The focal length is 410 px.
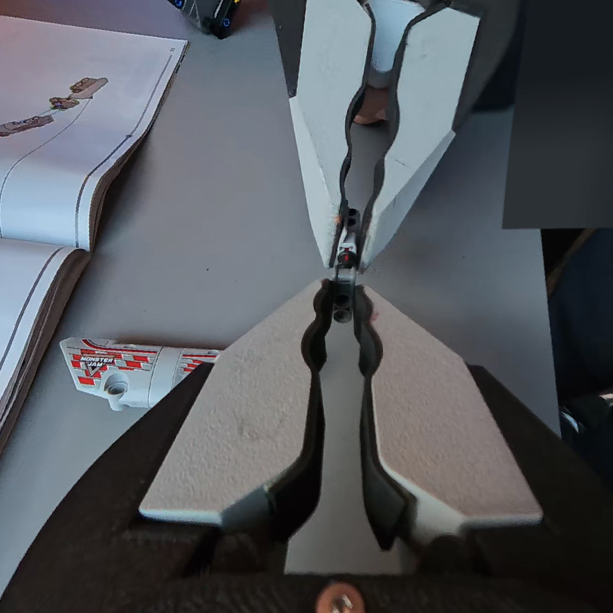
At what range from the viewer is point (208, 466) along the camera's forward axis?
73 millimetres

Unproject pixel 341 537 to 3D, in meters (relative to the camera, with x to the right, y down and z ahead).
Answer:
(0.014, 0.086, 0.145)

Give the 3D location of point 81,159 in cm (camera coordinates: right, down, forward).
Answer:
(-11.3, -7.4, 22.5)

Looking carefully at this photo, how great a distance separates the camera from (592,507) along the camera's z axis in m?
0.06

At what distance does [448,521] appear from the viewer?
60 mm

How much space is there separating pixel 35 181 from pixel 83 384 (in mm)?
110

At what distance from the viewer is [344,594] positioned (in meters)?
0.05

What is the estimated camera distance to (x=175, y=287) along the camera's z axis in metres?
0.20

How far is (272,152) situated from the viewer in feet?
0.83

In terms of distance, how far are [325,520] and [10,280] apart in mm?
161

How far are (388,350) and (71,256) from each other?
0.16 m

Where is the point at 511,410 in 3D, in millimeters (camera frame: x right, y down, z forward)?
(42, 22, 78)

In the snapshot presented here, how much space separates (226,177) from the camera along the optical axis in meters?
0.24

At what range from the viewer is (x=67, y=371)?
0.18 meters

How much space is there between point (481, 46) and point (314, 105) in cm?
6.5

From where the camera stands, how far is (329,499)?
0.15 meters
